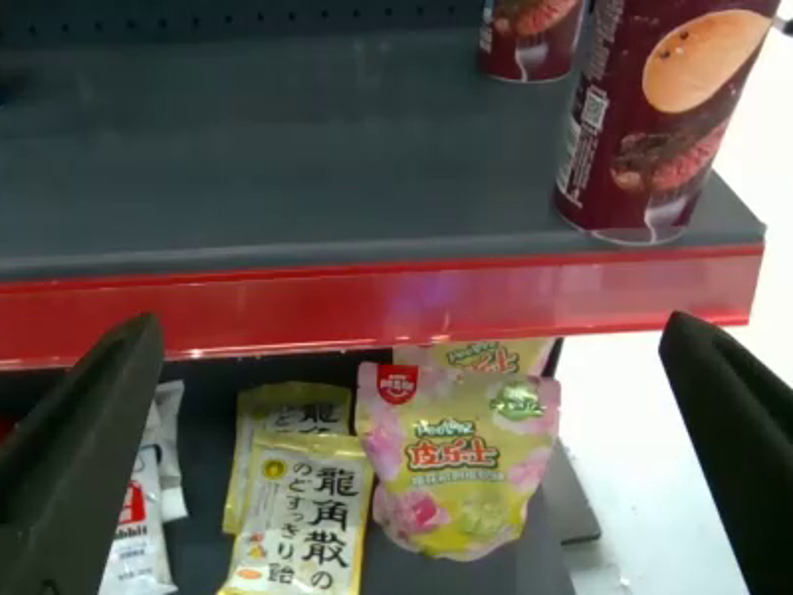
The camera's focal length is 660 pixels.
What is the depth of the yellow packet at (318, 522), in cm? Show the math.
Real size ≈ 12.4 cm
Endpoints: (244, 514), (364, 528)
Size in the image = √((364 − 244)² + (528 − 514)²) = 121 px
Depth = focal length × real size / size in the image = 660 × 12.4 / 121 = 67.6 cm
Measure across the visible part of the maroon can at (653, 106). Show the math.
Real size ≈ 6.5 cm
Endpoints: (580, 82), (725, 131)
Size in the image = √((725 − 580)² + (131 − 82)²) = 153 px
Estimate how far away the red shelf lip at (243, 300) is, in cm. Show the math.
Real size ≈ 4.0 cm
Endpoints: (242, 270), (246, 353)
Size in the image = √((246 − 242)² + (353 − 270)²) = 83 px
Depth = focal length × real size / size in the image = 660 × 4.0 / 83 = 31.8 cm
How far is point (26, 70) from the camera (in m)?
0.472
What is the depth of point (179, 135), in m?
0.394
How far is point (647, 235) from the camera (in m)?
0.309
